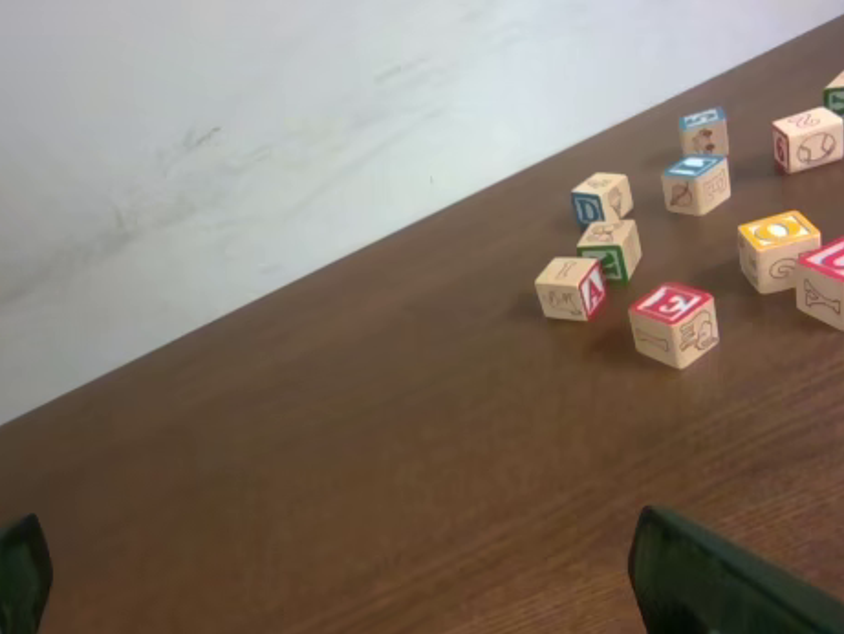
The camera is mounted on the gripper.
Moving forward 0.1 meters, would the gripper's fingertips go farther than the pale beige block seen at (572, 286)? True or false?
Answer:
false
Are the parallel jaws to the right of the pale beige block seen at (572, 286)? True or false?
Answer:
false
